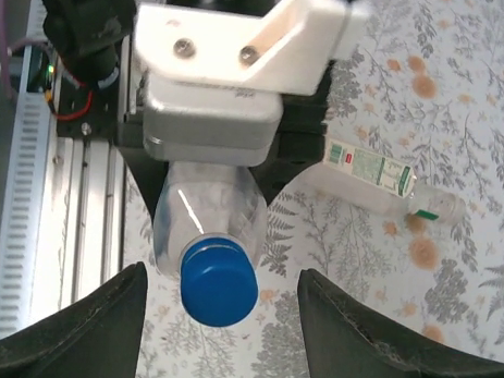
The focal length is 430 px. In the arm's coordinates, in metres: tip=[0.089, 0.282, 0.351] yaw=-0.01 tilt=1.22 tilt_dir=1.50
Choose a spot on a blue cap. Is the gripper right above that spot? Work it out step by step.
Blue cap: at (217, 279)
Spot straight below the gripper: (216, 284)
Offset right in the picture ~ 0.000 m
Offset up in the picture ~ 0.002 m
Picture right, in the arm's axes = (cos(yaw), sin(yaw)) = (cos(-0.01), sin(-0.01)) = (1.000, -0.010)
Picture up, in the arm's axes = (-sin(yaw), cos(yaw)) = (0.010, 1.000)
Move = offset right * picture right + offset up * picture up = 0.000 * (1.000, -0.010) + 0.002 * (0.010, 1.000) = (0.000, 0.002) m
New position = tip + move = (0.089, 0.282) + (0.000, 0.002) = (0.089, 0.284) m
Distance to move = sqrt(0.000**2 + 0.002**2) = 0.002 m
Lined up (within 0.02 m)? 0.002 < 0.02, so yes
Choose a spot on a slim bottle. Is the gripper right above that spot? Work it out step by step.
Slim bottle: at (372, 169)
Spot straight below the gripper: (216, 284)
Offset right in the picture ~ 0.224 m
Offset up in the picture ~ 0.199 m
Picture right, in the arm's axes = (cos(yaw), sin(yaw)) = (cos(-0.01), sin(-0.01)) = (1.000, -0.010)
Picture up, in the arm's axes = (-sin(yaw), cos(yaw)) = (0.010, 1.000)
Move = offset right * picture right + offset up * picture up = 0.224 * (1.000, -0.010) + 0.199 * (0.010, 1.000) = (0.226, 0.197) m
New position = tip + move = (0.089, 0.282) + (0.226, 0.197) = (0.315, 0.479) m
Distance to move = sqrt(0.226**2 + 0.197**2) = 0.300 m
Lined up (within 0.02 m)? 0.300 >= 0.02, so no
